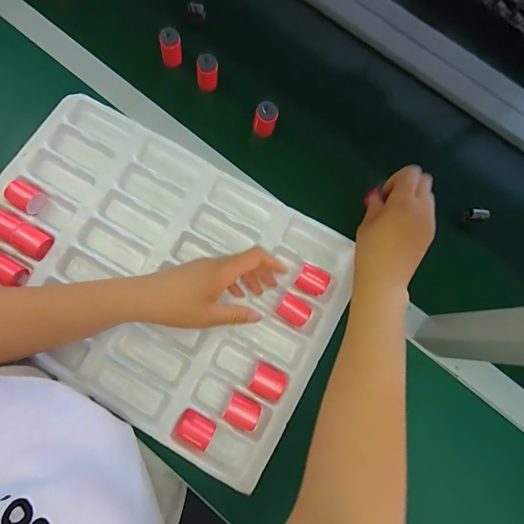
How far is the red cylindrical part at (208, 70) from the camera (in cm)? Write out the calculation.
Opposite edges: (207, 53), (207, 92)
Real size: about 5.7 cm
Apparent size = 92 - 53 = 39 px
Focal length: about 330 px
Distance = focal length * real size / apparent size = 330 * 5.7 / 39 = 48.2 cm
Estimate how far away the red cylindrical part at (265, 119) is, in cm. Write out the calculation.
Opposite edges: (270, 101), (260, 137)
Real size: about 5.3 cm
Apparent size = sqrt((270 - 260)^2 + (137 - 101)^2) = 37 px
Distance = focal length * real size / apparent size = 330 * 5.3 / 37 = 47.3 cm
